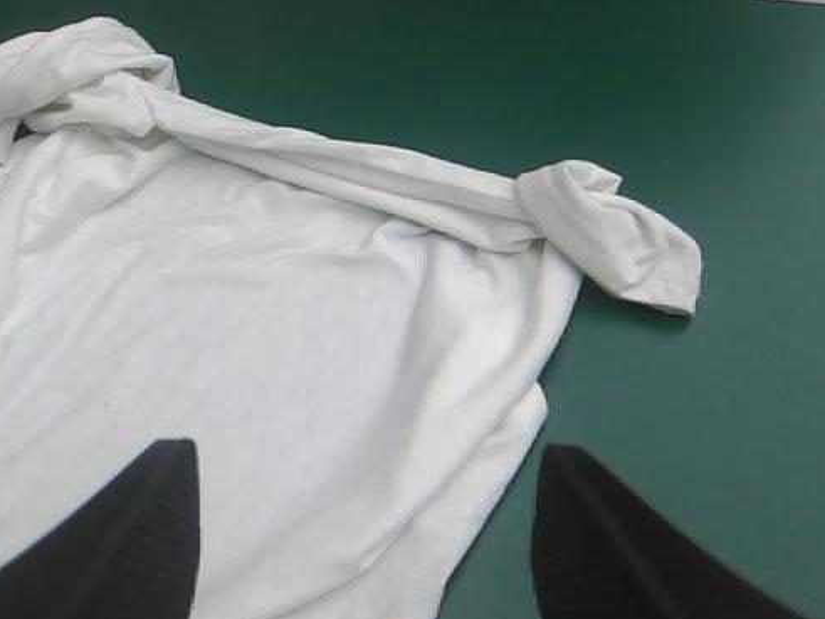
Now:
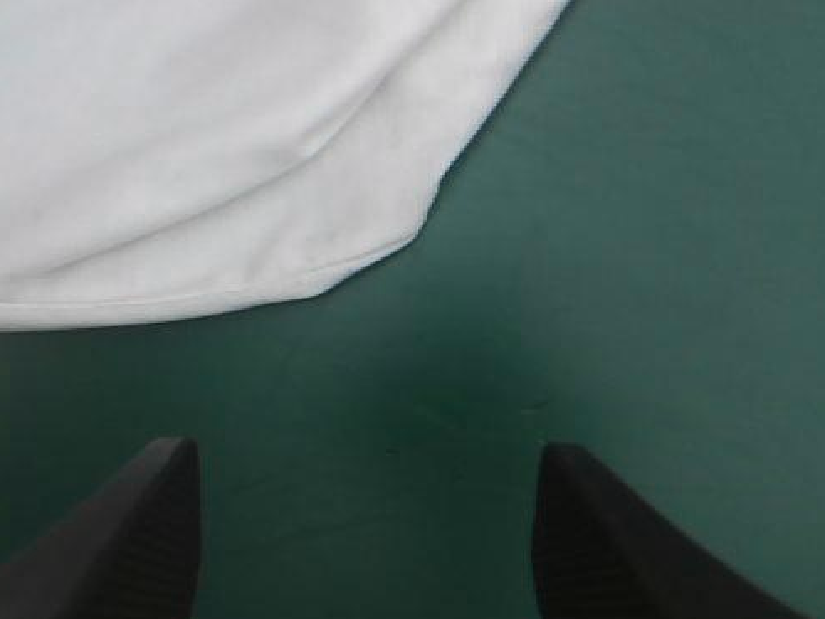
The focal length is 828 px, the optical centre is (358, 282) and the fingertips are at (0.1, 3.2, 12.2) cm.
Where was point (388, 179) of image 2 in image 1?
[413, 585]
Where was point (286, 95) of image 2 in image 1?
[351, 530]
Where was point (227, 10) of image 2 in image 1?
[318, 480]
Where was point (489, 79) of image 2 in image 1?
[470, 523]
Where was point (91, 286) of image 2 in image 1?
out of view
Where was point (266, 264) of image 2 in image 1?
out of view
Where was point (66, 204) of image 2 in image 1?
[210, 602]
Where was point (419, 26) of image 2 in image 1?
[428, 491]
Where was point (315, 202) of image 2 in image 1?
[368, 600]
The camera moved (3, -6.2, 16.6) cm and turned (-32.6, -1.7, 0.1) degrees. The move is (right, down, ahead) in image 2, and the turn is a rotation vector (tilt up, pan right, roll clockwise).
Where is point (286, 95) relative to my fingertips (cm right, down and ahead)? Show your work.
Same point in image 1: (351, 530)
Lens distortion: small
Corrected for the turn = (351, 530) rotated by (32.6, 1.7, -0.1) degrees = (376, 46)
Parallax in x = 376 − 286 = 90 px
Pixels from centre = 376 − 358 = 18 px
Depth = (focal length × move right − pixels from centre × move ahead) ÷ parallax = (828 × 3 − 18 × 16.6) ÷ 90 = (2484 − 298.8) ÷ 90 = 2185.2 ÷ 90 = 24.3 cm
Right of the camera = (x − centre x) × depth ÷ focal length = (286 − 358) × 24.3 ÷ 828 = -2.1 cm
Down from the camera = (y − centre y) × depth ÷ focal length = (95 − 282) × 24.3 ÷ 828 = -5.5 cm
From the fingertips = (right, down, depth) − fingertips = (-2.1, -5.5, 24.3) − (0.1, 3.2, 12.2) = (-2.2, -8.7, 12.1) cm
Is that point where the fingertips would close? no
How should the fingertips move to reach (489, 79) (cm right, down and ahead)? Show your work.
Same point in image 1: (470, 523)
Lens distortion: too large to triangulate
Estimated depth ≈ 24.2 cm
Right of the camera = (x − centre x) × depth ÷ focal length = (489 − 358) × 24.2 ÷ 828 = 3.8 cm
Down from the camera = (y − centre y) × depth ÷ focal length = (79 − 282) × 24.2 ÷ 828 = -5.9 cm
From the fingertips = (right, down, depth) − fingertips = (3.8, -5.9, 24.2) − (0.1, 3.2, 12.2) = (3.7, -9.1, 12.0) cm
Is that point where the fingertips would close? no
